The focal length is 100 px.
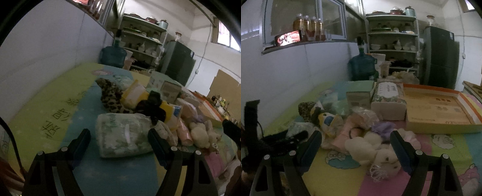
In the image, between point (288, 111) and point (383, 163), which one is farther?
point (288, 111)

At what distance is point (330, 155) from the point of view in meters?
0.171

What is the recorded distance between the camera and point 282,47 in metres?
0.303

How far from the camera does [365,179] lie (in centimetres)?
12.4

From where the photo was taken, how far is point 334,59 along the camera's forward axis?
744 mm

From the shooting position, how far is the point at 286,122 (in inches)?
10.73

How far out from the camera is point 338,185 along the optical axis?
0.115 meters

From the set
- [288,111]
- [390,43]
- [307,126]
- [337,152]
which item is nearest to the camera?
[337,152]

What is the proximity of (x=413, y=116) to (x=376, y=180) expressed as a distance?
0.645 ft

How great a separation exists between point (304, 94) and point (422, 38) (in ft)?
7.631

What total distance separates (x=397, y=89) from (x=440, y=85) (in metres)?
1.925

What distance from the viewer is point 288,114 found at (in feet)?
1.034

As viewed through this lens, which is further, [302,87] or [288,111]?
[302,87]

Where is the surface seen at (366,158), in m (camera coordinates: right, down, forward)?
(0.008, 0.091, 0.132)

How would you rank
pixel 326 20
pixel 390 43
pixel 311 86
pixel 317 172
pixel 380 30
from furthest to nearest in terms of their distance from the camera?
1. pixel 390 43
2. pixel 380 30
3. pixel 326 20
4. pixel 311 86
5. pixel 317 172

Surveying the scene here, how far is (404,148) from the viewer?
75 millimetres

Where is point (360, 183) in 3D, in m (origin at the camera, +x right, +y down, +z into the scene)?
(0.001, 0.135, 0.116)

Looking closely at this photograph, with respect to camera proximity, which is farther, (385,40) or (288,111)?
(385,40)

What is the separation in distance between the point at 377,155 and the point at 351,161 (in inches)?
2.26

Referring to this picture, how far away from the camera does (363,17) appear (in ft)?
5.319

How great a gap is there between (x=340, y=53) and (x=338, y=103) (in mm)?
721

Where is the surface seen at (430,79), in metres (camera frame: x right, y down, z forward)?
(1.303, -0.373, 1.553)

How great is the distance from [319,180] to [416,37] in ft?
7.374
